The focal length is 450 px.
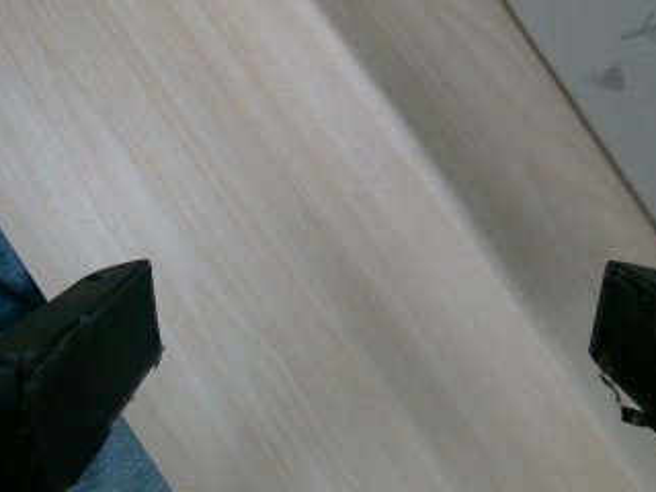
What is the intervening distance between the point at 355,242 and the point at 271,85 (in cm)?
9.2

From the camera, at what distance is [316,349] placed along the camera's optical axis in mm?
221

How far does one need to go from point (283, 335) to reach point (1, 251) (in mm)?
170

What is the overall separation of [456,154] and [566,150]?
0.06 metres

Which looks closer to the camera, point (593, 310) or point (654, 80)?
point (654, 80)

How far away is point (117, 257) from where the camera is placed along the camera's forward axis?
8.74 inches

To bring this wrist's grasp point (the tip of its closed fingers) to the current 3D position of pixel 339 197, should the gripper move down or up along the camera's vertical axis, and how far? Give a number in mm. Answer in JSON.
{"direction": "up", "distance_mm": 31}

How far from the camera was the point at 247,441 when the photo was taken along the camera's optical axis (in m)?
0.22

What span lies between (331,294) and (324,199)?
0.156 ft

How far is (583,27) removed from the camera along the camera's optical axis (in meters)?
0.20

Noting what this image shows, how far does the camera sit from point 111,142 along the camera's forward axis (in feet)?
0.74

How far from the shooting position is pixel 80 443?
0.215 ft

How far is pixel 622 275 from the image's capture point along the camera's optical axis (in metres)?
0.08

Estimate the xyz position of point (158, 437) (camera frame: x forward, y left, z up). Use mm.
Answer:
(216, 82, -93)

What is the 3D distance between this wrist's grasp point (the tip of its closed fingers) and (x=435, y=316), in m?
0.12

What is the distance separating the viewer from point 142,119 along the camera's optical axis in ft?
0.74

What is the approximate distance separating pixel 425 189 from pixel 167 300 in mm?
141

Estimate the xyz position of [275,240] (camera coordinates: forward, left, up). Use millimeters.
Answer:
(224, 26, 3)

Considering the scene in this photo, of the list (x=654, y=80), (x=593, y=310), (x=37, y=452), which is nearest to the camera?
(x=37, y=452)

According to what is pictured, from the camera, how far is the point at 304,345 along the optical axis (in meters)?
0.22

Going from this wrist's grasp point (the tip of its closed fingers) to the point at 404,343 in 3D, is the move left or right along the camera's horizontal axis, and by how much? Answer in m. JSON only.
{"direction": "right", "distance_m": 0.028}

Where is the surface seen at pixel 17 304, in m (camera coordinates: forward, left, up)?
(0.256, 0.178, -0.034)

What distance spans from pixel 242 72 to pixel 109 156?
0.08 m

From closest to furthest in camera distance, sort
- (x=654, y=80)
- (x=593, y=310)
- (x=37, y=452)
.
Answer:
(x=37, y=452) < (x=654, y=80) < (x=593, y=310)

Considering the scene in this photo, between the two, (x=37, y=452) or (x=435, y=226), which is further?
(x=435, y=226)

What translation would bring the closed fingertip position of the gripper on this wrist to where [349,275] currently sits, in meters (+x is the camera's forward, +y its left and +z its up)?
(0.112, -0.001, -0.008)
